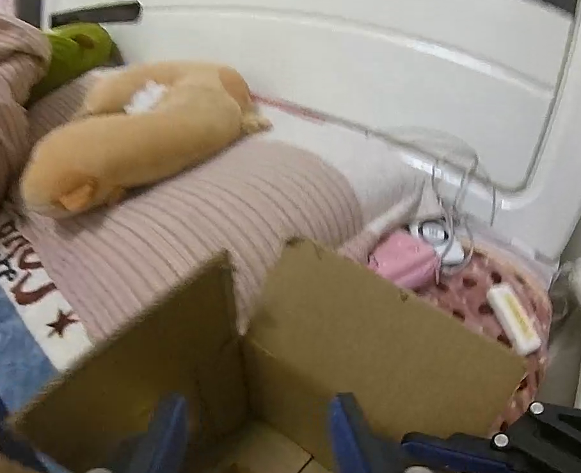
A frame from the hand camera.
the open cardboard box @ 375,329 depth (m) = 0.194
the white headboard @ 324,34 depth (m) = 0.545
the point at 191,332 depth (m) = 0.192
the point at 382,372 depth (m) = 0.189
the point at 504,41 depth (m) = 0.404
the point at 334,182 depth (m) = 0.408
